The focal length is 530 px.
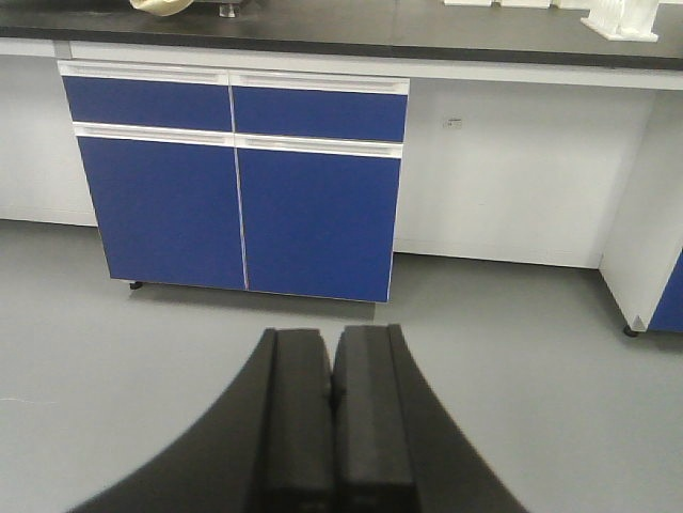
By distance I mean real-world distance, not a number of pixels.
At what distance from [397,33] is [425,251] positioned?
0.766 m

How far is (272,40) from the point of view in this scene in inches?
42.20

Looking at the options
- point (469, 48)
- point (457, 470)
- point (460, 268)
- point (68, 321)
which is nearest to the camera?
point (457, 470)

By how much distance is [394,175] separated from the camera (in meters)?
1.216

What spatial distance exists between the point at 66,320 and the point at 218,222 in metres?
0.524

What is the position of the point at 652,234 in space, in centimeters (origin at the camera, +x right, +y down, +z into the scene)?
(81.4, 0.0, 134.6)

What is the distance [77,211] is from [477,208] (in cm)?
130.9

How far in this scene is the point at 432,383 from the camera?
1.282 meters

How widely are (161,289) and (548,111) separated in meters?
1.203

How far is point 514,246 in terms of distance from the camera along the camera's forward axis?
165.6 centimetres

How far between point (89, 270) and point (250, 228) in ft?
2.098

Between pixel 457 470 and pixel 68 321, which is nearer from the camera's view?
pixel 457 470

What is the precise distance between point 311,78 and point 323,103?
0.193 feet

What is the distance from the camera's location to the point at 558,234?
1.618 metres

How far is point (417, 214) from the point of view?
1.639 meters

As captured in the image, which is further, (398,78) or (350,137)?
(350,137)

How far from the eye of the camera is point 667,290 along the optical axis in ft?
4.196

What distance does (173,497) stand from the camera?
62 mm

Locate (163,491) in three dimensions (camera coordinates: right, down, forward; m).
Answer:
(-0.020, 0.031, 0.063)

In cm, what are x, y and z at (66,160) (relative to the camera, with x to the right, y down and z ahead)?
(-83.5, -23.3, 167.7)

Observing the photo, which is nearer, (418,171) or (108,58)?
(108,58)

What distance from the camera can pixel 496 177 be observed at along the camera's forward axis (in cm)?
154.6

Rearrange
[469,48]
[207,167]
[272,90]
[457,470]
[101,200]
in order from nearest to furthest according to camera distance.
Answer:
[457,470] < [469,48] < [272,90] < [207,167] < [101,200]
